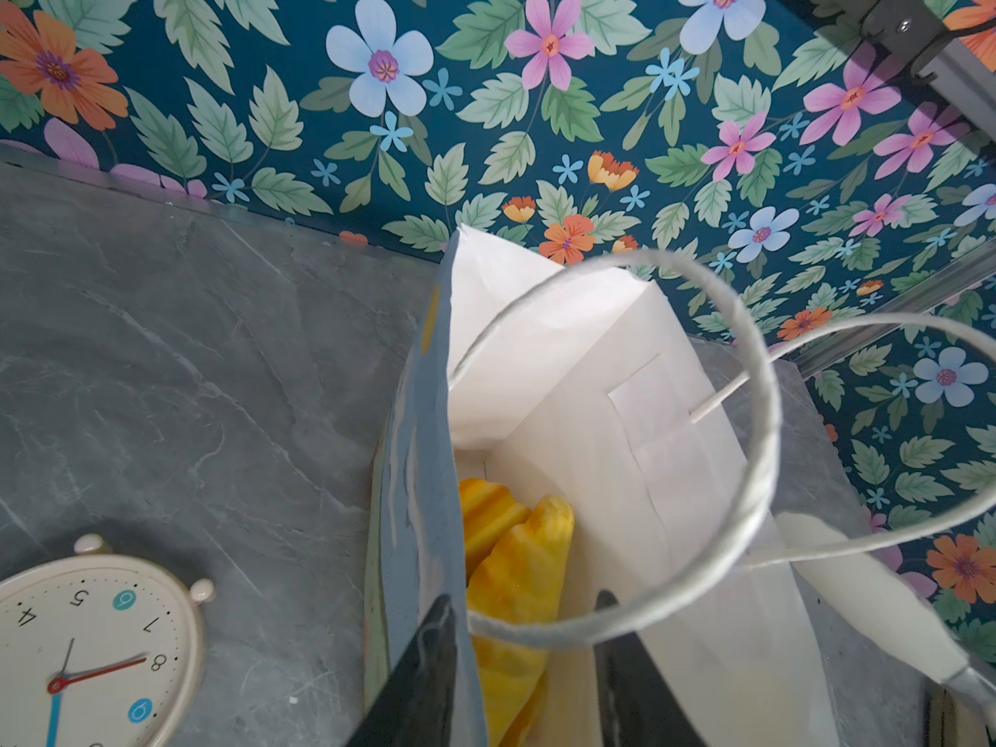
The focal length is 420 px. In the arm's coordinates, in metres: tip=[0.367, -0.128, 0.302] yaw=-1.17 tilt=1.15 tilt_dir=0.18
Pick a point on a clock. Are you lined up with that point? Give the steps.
Clock: pixel (80, 642)
Going straight down, the gripper lands at: (524, 619)
Offset right in the image ≈ -0.155 m
Offset up in the image ≈ 0.014 m, ignoring height (the point only appears below the landing spot because of the viewpoint)
Image right, in the arm's axes = (cos(yaw), sin(yaw)) = (cos(-1.17), sin(-1.17)) = (0.390, -0.921)
Image up, in the arm's axes = (-sin(yaw), cos(yaw)) = (0.921, 0.390)
Move = offset right × image right + offset up × image up = -0.155 × (0.390, -0.921) + 0.014 × (0.921, 0.390) = (-0.048, 0.148) m
Target = tip + move = (0.367, -0.128) + (-0.048, 0.148) = (0.319, 0.020) m
Length of the move = √((-0.048)² + 0.148²) = 0.156 m
Lined up (within 0.02 m)? 0.156 ≥ 0.02, so no
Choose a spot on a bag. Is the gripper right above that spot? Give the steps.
Bag: pixel (570, 398)
Going straight down, the gripper lands at: (524, 619)
Offset right in the image ≈ 0.081 m
Offset up in the image ≈ 0.137 m
Image right, in the arm's axes = (cos(yaw), sin(yaw)) = (cos(-1.17), sin(-1.17)) = (0.390, -0.921)
Image up, in the arm's axes = (-sin(yaw), cos(yaw)) = (0.921, 0.390)
Move = offset right × image right + offset up × image up = 0.081 × (0.390, -0.921) + 0.137 × (0.921, 0.390) = (0.158, -0.021) m
Target = tip + move = (0.367, -0.128) + (0.158, -0.021) = (0.525, -0.149) m
Length of the move = √(0.158² + (-0.021)²) = 0.159 m
Lined up (within 0.02 m)? 0.159 ≥ 0.02, so no
